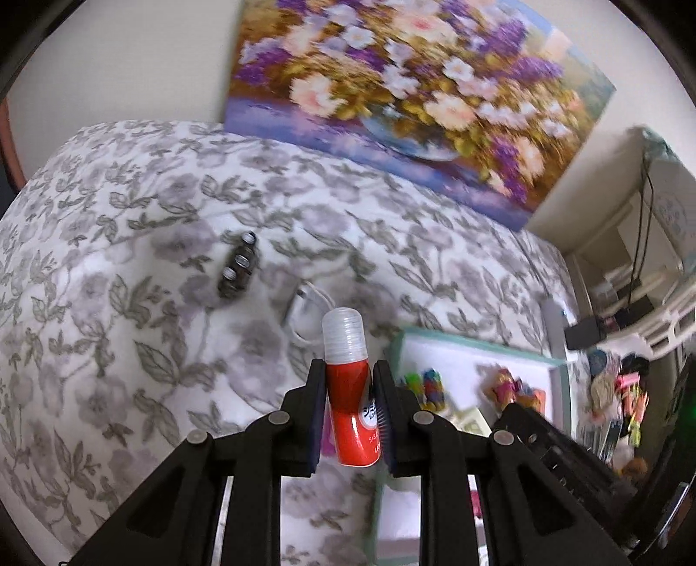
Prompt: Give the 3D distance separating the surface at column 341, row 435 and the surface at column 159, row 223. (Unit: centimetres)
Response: Approximately 31.4 cm

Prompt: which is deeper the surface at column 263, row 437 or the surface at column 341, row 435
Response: The surface at column 341, row 435

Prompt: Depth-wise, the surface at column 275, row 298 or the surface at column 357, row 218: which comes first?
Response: The surface at column 275, row 298

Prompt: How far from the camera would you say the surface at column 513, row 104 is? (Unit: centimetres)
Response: Approximately 26.2 cm

